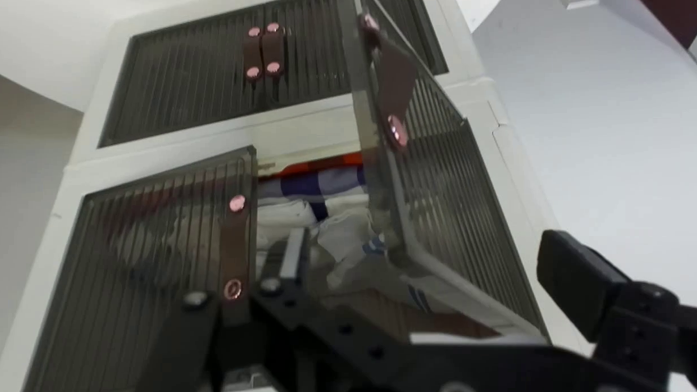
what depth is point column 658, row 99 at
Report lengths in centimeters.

76.2 centimeters from the camera.

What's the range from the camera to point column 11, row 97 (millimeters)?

It's 1154 millimeters away.

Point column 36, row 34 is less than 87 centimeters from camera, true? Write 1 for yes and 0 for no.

1

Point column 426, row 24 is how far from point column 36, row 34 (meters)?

I'd say 0.548 meters.

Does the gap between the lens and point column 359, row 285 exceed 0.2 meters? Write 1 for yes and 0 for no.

1

